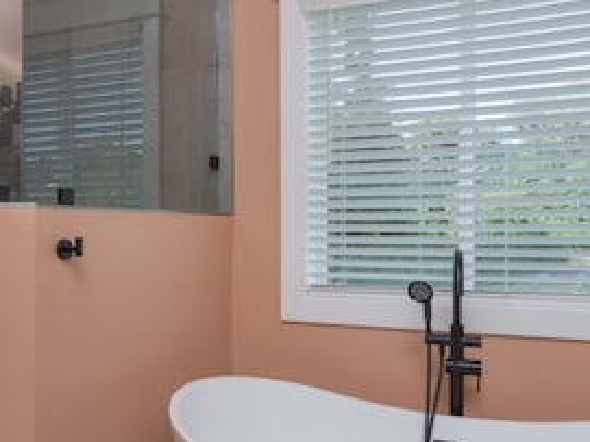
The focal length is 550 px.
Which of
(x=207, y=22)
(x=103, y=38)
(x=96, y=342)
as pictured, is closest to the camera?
(x=96, y=342)

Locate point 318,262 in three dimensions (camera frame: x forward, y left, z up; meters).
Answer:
(2.19, -0.09, -0.17)

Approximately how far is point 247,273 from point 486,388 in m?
1.00

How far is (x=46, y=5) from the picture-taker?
1.68m

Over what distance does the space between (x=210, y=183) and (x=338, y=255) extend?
595 mm

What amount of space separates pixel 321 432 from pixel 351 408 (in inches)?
5.3

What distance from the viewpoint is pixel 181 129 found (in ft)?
6.94

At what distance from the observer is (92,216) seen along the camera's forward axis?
1.58m

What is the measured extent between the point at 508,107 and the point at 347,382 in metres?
1.16

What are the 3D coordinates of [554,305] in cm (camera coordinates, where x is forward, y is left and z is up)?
(186, -86, -29)

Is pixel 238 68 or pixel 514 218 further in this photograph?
pixel 238 68

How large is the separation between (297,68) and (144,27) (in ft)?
1.94

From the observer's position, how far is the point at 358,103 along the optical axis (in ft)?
7.04

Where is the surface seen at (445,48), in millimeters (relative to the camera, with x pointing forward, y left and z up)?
(2032, -542, 624)

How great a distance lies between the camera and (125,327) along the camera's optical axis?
5.59 feet

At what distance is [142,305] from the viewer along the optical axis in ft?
5.83

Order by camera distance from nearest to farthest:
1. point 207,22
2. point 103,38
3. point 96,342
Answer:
point 96,342, point 103,38, point 207,22

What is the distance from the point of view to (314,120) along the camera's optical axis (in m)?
2.19

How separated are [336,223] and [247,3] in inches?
38.4

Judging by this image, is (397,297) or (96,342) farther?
(397,297)

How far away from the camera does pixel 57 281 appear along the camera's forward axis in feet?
4.72

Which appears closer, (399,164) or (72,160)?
(72,160)

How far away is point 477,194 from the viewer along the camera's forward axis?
1979 millimetres
